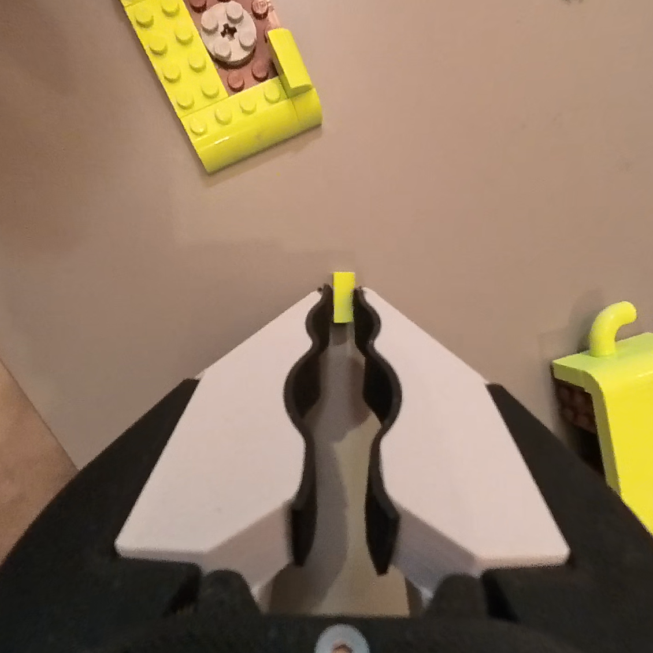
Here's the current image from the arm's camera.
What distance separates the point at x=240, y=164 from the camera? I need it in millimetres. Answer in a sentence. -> That's 150 mm.
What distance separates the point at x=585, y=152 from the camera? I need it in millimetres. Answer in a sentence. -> That's 163 mm.
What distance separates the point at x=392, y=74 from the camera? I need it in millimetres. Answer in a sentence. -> That's 152 mm.
